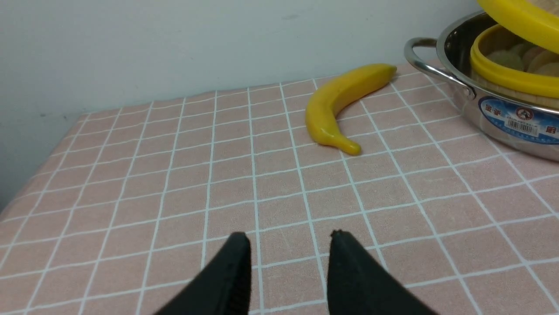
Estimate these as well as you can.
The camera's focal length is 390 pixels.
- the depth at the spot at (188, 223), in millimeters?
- Its depth is about 341 mm.
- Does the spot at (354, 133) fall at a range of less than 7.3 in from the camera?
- no
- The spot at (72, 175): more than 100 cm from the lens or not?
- no
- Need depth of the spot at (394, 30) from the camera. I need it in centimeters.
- 51.1 cm.
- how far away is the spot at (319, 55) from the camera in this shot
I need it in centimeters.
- 52.6 cm or so.
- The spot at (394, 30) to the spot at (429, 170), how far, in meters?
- Somewhere around 0.238 m.
